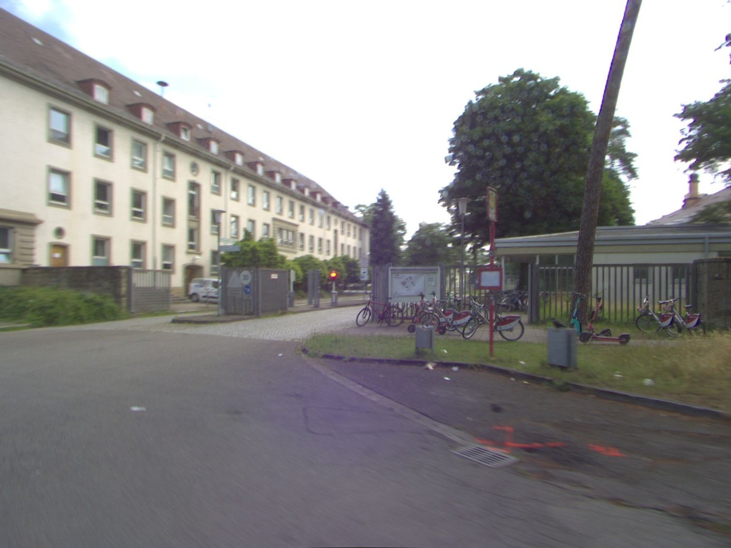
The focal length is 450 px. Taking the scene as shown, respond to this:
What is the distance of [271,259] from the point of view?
3756 cm

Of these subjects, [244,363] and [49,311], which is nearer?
[244,363]

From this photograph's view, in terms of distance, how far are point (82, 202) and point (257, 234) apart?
20.3m

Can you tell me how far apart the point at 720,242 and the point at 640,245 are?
3.32m

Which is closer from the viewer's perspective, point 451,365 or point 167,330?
point 451,365

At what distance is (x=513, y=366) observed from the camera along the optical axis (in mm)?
8211

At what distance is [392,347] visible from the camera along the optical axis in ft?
34.3

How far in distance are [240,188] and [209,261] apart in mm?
8454

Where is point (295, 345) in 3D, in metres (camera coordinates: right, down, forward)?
(-1.86, 1.83, 11.82)

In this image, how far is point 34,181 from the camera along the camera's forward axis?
24.6 m

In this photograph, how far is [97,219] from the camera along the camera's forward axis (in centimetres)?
2847

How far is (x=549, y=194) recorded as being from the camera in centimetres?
3530

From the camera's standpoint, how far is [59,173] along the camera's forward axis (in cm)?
2623

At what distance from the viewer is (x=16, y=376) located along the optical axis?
23.7 ft

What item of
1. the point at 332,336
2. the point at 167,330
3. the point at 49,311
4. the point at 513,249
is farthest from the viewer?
the point at 513,249

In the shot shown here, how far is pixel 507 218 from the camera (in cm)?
3356

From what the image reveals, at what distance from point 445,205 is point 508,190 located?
5179mm

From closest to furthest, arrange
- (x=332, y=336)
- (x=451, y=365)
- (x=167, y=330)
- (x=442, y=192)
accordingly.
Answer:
(x=451, y=365) < (x=332, y=336) < (x=167, y=330) < (x=442, y=192)

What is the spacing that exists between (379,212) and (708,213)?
153ft

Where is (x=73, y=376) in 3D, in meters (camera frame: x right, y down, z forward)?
(-4.80, 1.62, 7.29)

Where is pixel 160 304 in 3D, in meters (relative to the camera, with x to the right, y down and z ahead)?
(-11.12, 1.59, 24.14)

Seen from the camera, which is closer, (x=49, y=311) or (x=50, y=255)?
(x=49, y=311)

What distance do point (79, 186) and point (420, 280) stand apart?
23042mm
